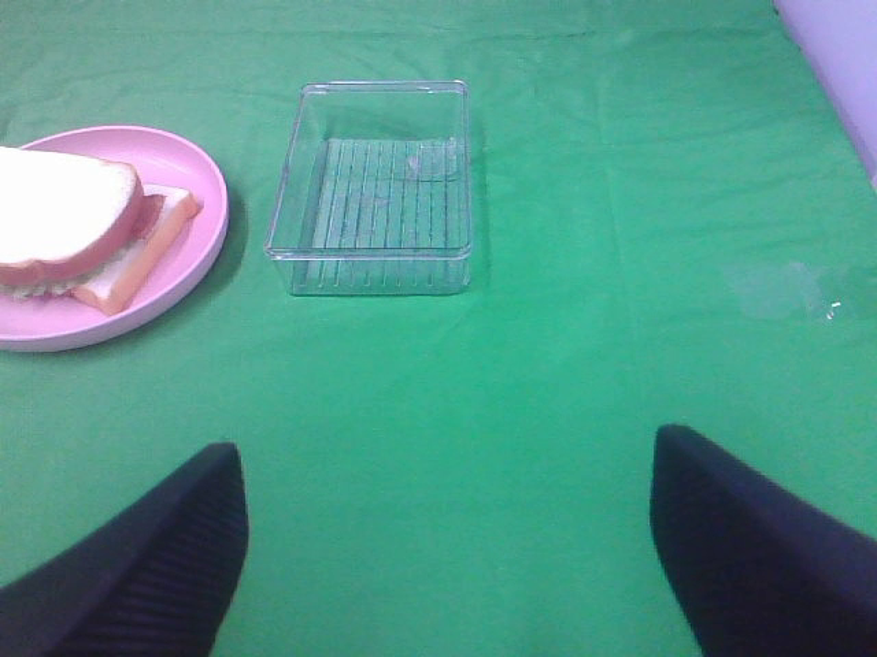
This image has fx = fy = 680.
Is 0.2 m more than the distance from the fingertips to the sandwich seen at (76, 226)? Nope.
